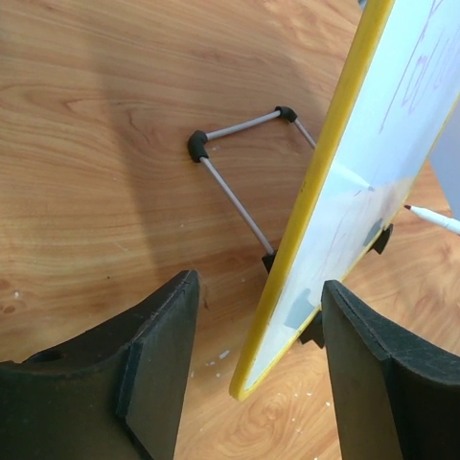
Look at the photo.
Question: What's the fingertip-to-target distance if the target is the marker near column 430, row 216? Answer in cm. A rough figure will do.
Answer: 21 centimeters, roughly.

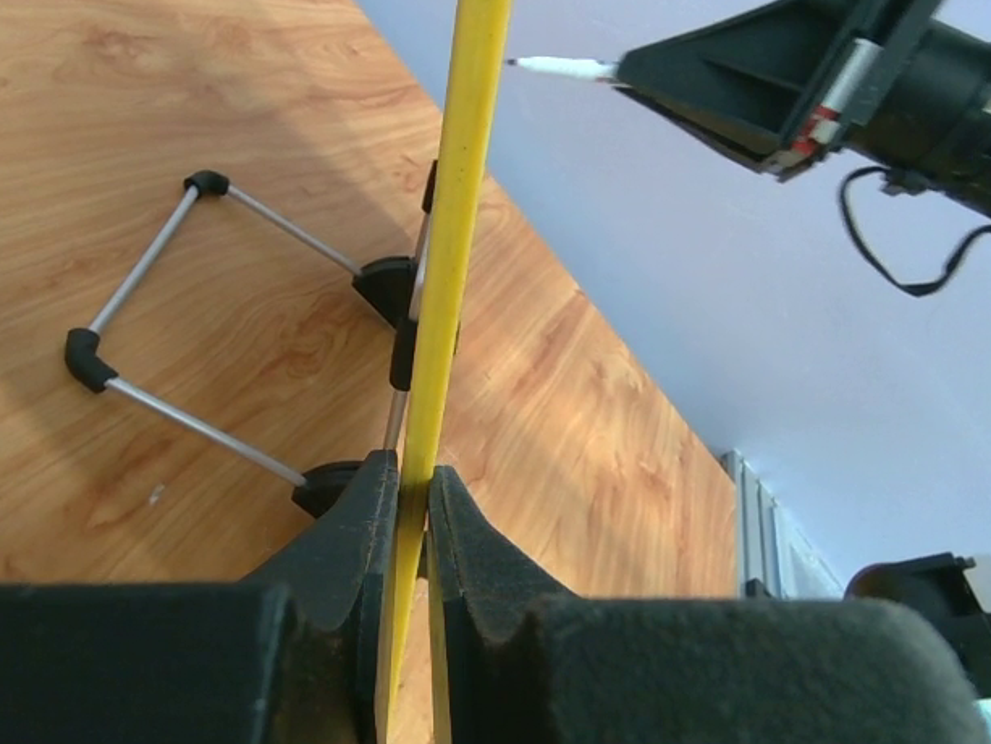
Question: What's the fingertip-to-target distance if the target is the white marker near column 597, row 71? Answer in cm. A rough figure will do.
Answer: 26 centimeters, roughly.

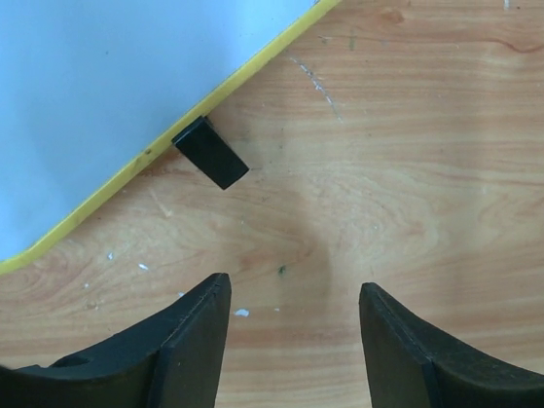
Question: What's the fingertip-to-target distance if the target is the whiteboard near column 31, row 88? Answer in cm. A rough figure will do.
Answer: 10 centimeters, roughly.

